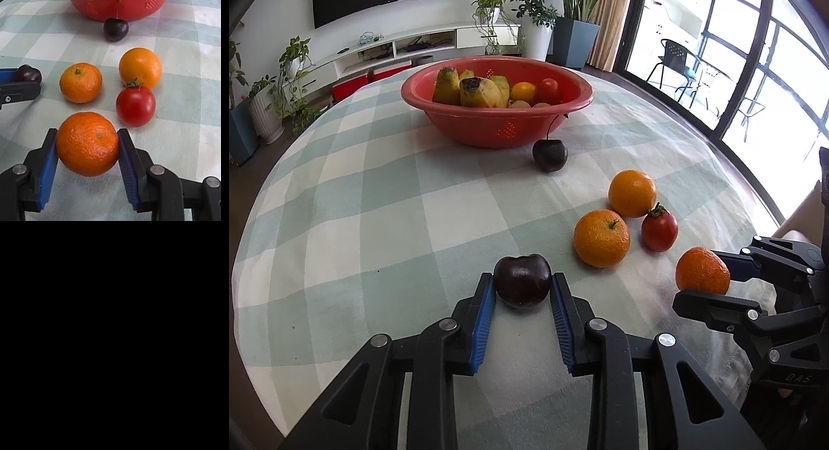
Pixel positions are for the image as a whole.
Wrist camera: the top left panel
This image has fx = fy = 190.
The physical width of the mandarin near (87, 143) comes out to 3 centimeters.
